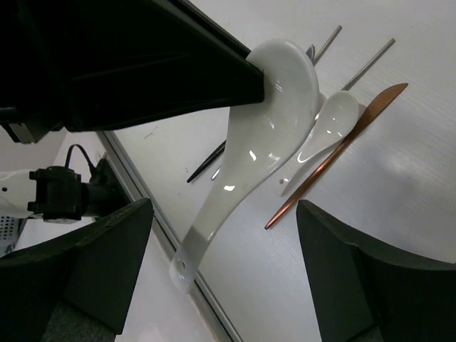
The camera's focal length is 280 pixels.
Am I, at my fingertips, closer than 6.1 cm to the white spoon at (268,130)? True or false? True
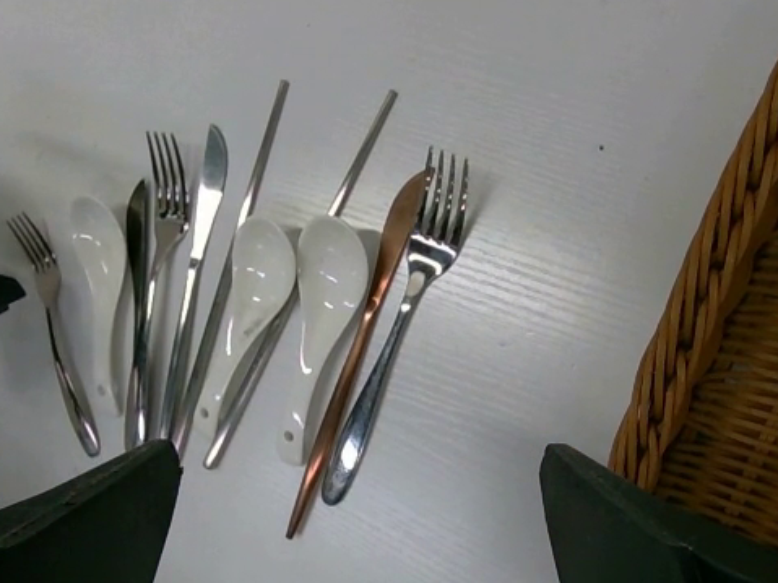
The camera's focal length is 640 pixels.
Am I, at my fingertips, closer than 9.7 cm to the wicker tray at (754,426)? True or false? False
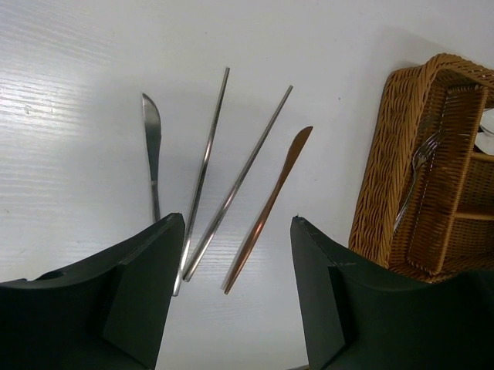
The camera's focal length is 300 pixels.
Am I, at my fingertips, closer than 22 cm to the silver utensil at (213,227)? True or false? True
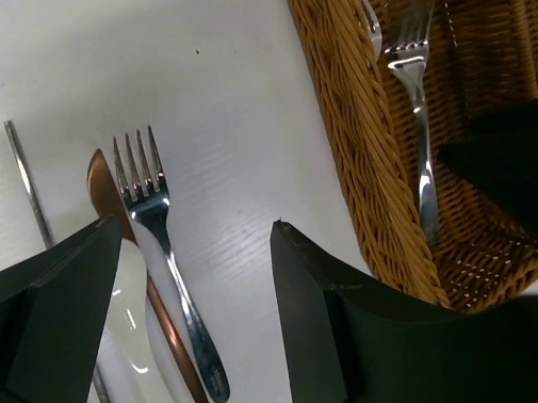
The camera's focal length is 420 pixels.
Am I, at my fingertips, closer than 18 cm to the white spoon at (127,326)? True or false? True
